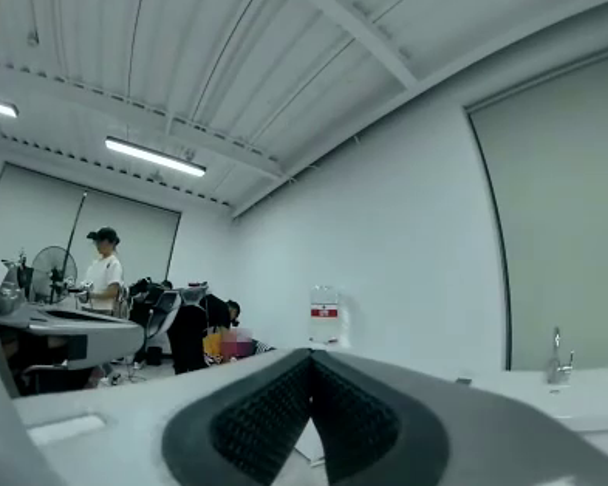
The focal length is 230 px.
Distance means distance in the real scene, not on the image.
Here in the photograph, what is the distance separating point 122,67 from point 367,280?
267.8cm

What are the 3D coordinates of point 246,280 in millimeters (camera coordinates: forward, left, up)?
(3271, 815, -542)

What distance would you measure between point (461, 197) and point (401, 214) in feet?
1.39

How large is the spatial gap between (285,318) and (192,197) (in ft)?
8.96

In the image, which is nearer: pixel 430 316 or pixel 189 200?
pixel 430 316

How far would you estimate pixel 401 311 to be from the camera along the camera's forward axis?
4.541 ft

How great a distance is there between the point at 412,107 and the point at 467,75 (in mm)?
496

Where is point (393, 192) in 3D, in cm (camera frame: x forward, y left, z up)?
(162.4, -65.9, 36.9)

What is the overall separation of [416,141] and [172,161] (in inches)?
91.89

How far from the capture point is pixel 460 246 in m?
1.18

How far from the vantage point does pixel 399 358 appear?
1308 millimetres

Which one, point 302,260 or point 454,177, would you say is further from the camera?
point 302,260

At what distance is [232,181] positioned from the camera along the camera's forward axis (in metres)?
3.32

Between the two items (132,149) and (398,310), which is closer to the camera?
(398,310)

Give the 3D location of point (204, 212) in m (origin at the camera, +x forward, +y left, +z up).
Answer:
(3.879, 1.721, 0.517)

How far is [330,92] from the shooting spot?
171.4 cm

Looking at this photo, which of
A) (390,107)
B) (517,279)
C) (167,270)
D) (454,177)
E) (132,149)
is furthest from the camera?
(167,270)

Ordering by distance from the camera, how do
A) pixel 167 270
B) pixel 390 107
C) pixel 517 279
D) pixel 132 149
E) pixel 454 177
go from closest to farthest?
pixel 517 279, pixel 454 177, pixel 390 107, pixel 132 149, pixel 167 270

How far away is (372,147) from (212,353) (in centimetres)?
278.2

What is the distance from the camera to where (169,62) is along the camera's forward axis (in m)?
1.43

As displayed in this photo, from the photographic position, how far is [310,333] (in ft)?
5.52

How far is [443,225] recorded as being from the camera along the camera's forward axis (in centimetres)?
128.6

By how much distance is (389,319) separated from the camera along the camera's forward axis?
1437 millimetres
